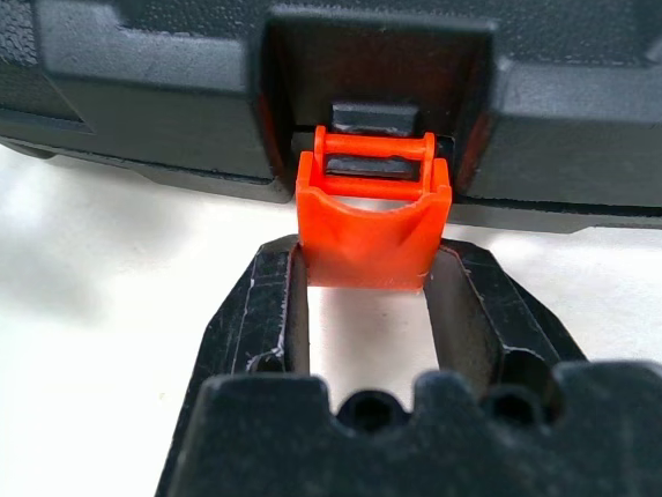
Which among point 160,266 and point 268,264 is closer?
point 268,264

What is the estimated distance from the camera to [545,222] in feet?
0.283

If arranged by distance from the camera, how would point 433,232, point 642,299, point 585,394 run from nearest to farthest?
point 585,394 → point 433,232 → point 642,299

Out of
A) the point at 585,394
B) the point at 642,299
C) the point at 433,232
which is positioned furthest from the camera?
the point at 642,299

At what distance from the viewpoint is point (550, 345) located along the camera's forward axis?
0.067 metres

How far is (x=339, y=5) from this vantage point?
0.063 m

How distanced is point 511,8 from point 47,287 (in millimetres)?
120

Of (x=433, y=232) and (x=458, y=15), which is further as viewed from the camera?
(x=433, y=232)

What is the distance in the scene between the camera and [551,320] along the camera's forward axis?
0.073m

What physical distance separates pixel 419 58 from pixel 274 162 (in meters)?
0.030

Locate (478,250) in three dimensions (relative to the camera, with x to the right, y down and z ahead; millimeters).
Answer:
(30, 0, 94)

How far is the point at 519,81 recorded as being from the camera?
6.0 cm

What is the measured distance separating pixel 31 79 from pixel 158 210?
0.050 meters

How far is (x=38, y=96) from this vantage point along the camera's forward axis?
0.078m

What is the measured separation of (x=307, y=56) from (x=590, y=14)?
0.131 feet

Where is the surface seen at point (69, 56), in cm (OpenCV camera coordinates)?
(-3.9, -2.9, 6.7)

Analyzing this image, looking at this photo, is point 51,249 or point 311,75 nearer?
point 311,75

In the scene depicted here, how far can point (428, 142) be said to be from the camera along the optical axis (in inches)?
3.21

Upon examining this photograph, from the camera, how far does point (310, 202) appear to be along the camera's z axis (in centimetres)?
8.4

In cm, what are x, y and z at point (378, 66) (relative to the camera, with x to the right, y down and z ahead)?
(0.7, -2.8, 6.9)

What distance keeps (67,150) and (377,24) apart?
73mm

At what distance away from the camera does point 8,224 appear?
12.2 centimetres
